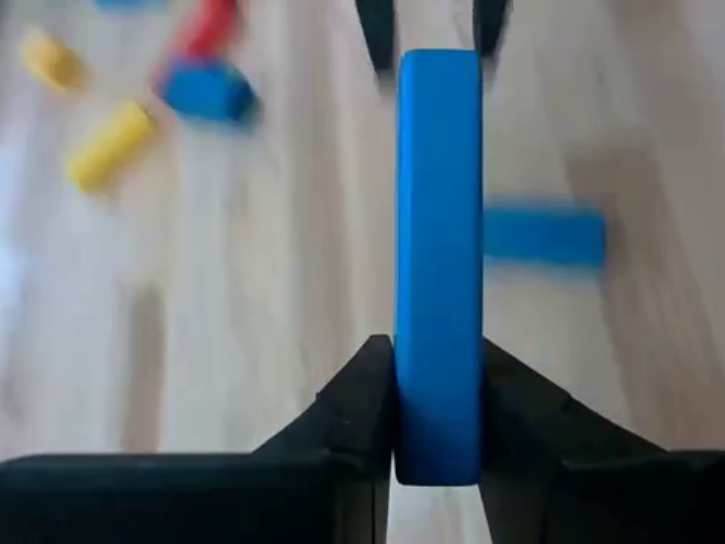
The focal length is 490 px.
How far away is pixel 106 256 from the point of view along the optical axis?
36.2cm

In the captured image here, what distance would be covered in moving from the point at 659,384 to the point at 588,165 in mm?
125

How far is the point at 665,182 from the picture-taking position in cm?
25.7

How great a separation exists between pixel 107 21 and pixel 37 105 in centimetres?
9.9

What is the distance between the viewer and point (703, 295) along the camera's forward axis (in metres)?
0.23

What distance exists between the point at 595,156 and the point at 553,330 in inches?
4.14

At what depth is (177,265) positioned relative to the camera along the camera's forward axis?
34.0cm

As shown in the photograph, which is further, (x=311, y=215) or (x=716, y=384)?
(x=311, y=215)

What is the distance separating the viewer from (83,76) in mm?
437

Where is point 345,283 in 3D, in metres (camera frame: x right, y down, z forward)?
(-0.010, 0.007, 0.296)

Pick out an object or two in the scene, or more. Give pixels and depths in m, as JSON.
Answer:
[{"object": "blue bar", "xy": [437, 257], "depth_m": 0.084}]

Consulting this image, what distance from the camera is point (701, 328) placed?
22.8cm

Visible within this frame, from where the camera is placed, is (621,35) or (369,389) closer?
(369,389)

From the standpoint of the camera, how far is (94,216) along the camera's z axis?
38.0 cm

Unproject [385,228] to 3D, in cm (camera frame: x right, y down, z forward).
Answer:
(1.5, -2.6, 30.0)

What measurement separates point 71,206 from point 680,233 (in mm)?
420

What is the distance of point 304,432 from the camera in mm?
65

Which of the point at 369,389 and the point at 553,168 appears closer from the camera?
the point at 369,389
